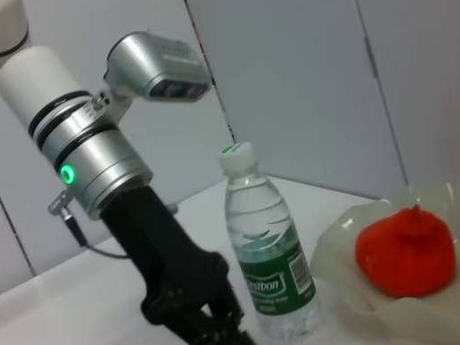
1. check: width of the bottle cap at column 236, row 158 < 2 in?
yes
